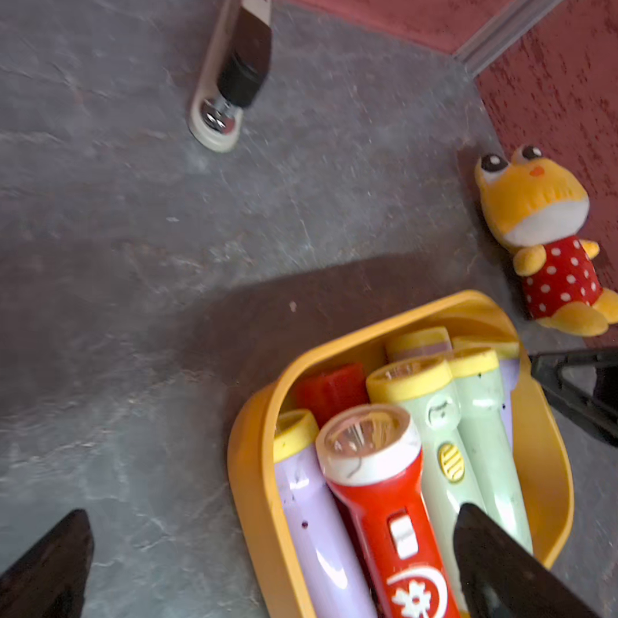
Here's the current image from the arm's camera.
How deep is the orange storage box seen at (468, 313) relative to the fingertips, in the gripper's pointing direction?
7.3 inches
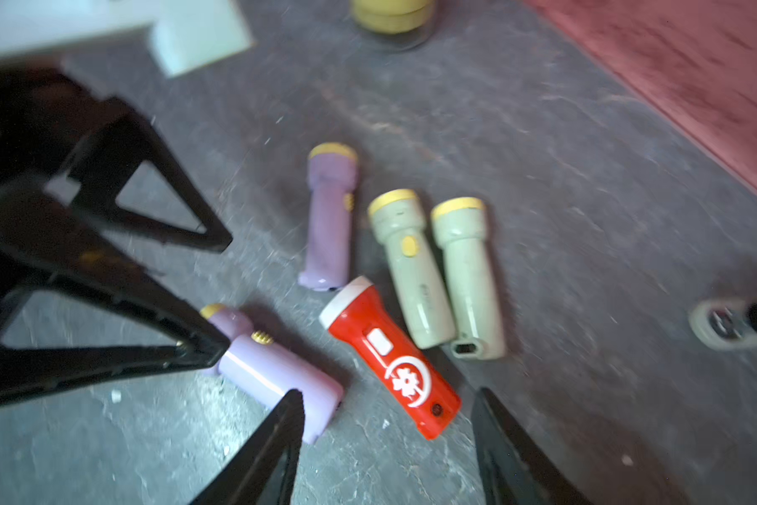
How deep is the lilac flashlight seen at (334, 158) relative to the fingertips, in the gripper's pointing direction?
7.6 inches
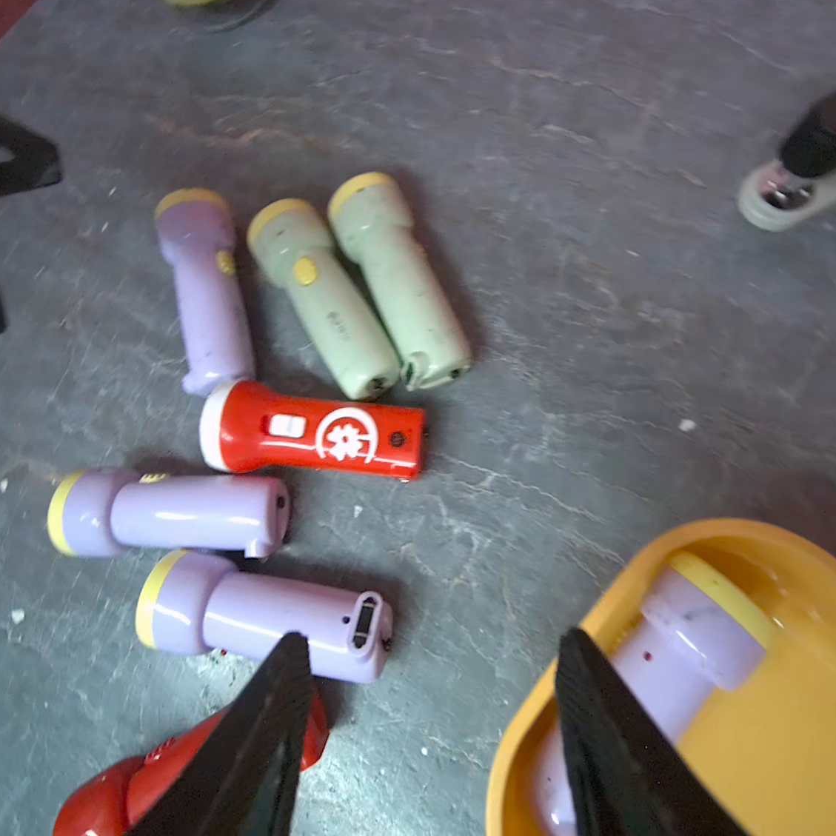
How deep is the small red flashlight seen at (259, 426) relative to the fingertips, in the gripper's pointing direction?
6.4 inches
